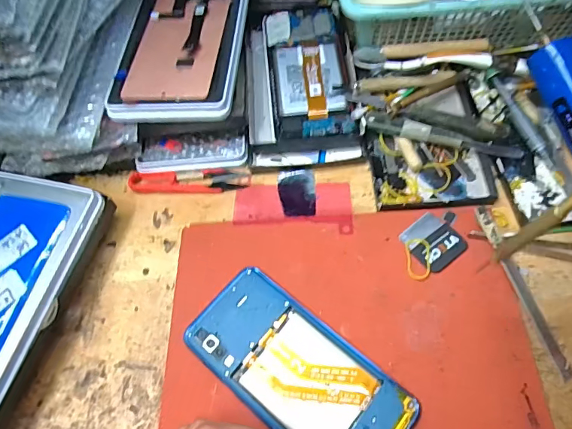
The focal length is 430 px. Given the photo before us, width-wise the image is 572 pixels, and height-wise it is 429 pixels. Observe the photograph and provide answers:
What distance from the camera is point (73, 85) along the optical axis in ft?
1.095

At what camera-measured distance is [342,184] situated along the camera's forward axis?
372 millimetres

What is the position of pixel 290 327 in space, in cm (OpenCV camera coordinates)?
(0.4, 8.0, 30.7)

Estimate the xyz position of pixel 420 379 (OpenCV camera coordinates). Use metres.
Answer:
(0.091, 0.112, 0.289)

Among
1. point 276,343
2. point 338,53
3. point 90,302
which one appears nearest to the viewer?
point 276,343

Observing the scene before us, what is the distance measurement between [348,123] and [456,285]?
160 mm

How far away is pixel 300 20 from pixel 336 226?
21.7 centimetres

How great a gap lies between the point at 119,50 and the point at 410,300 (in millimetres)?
312

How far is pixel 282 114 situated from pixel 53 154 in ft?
0.624

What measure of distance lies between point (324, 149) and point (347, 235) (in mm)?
89

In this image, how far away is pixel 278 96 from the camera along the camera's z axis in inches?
15.09

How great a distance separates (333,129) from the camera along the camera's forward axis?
0.364 meters

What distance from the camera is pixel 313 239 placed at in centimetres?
34.3

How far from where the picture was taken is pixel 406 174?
0.364 m

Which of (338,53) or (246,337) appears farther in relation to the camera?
(338,53)

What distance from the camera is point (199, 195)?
37.9cm

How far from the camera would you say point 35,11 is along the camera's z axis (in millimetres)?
284

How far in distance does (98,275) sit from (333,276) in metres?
0.188

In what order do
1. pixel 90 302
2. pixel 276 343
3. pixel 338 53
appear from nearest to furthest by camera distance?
pixel 276 343, pixel 90 302, pixel 338 53

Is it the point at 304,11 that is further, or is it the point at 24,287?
the point at 304,11

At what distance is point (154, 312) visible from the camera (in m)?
0.335

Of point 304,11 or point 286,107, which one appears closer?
point 286,107

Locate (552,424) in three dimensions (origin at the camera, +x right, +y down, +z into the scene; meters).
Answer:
(0.172, 0.136, 0.273)
